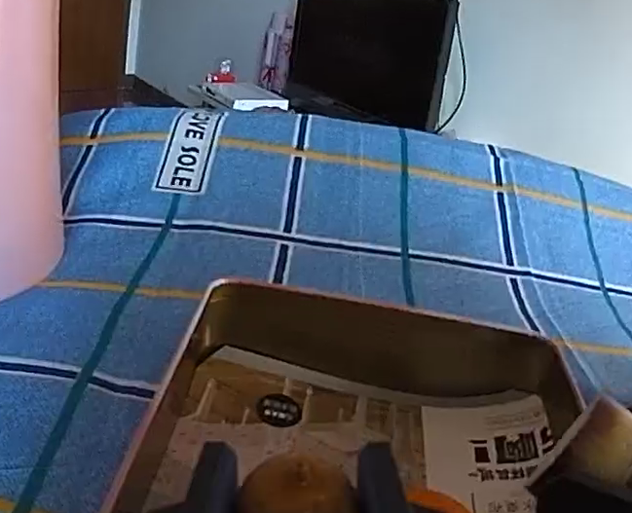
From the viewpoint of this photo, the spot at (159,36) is 3.77 m away.
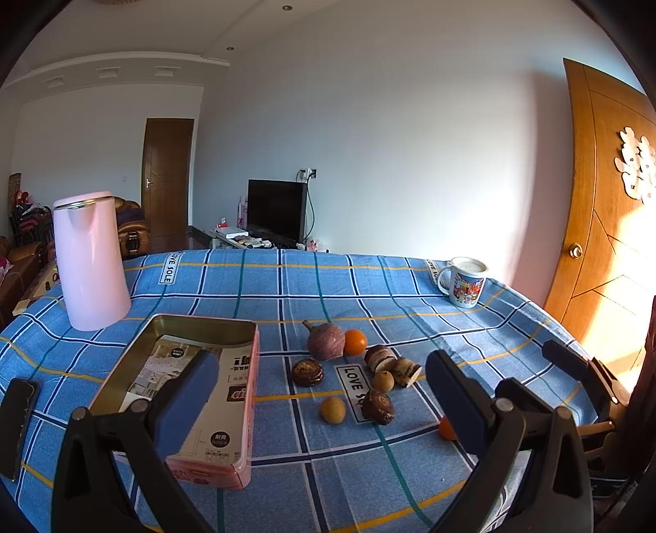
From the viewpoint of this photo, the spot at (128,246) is 2.38 m away.
